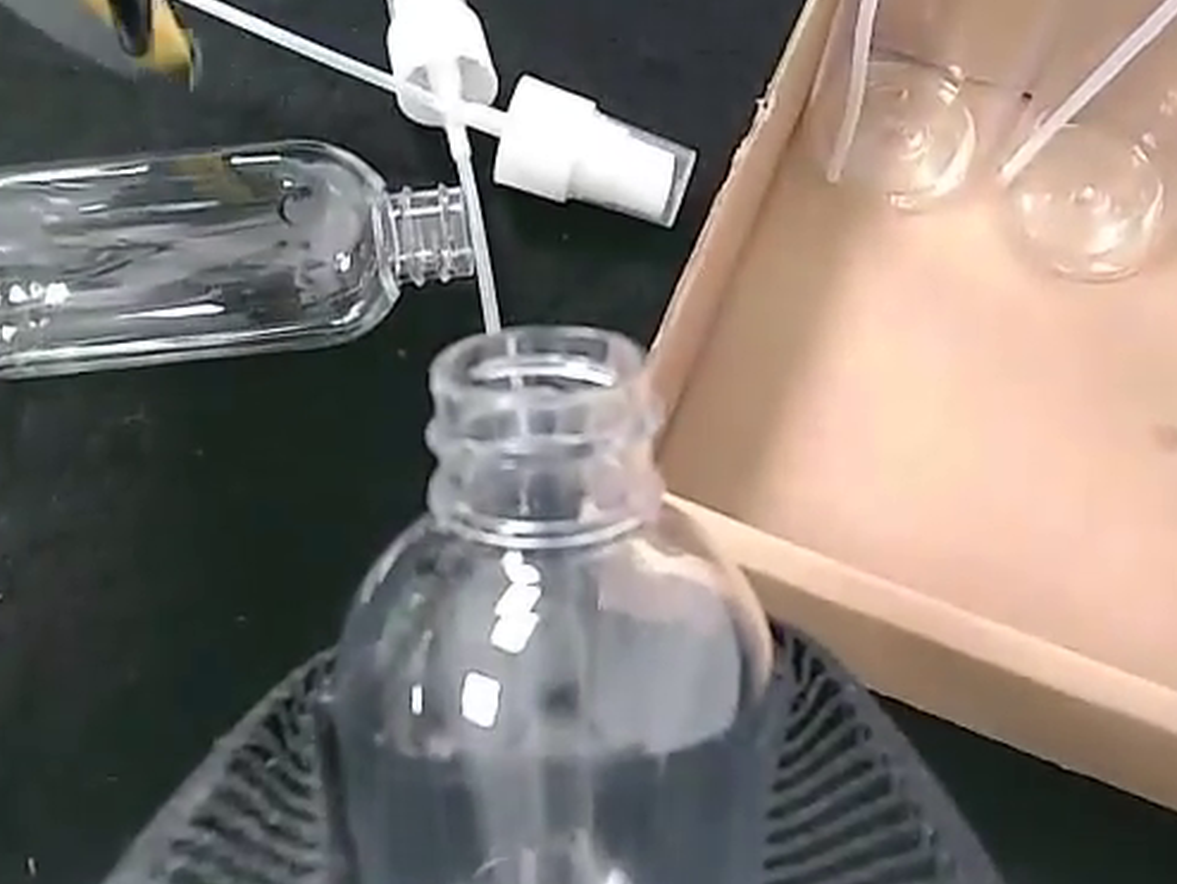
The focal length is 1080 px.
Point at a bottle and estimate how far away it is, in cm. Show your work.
Position in the image: (113, 263)
Opposite edges: (160, 156), (180, 358)
Apparent span = √((180 − 160)² + (358 − 156)²) = 203 px
Real span ≈ 4.0 cm
Distance = focal length × real span / apparent span = 1080 × 4.0 / 203 = 21.3 cm
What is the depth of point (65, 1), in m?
0.182
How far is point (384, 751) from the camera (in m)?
0.105
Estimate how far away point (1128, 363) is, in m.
0.233
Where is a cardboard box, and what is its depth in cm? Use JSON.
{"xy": [1006, 477], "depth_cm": 22.6}
